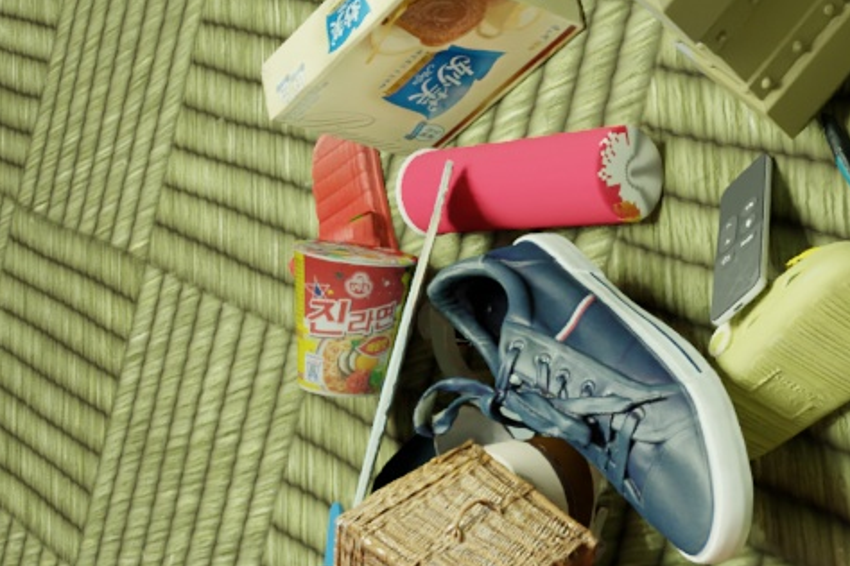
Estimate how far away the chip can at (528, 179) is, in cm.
120.8
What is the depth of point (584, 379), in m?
0.95
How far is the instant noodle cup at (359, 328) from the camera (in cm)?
128.7
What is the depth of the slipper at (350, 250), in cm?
138.4
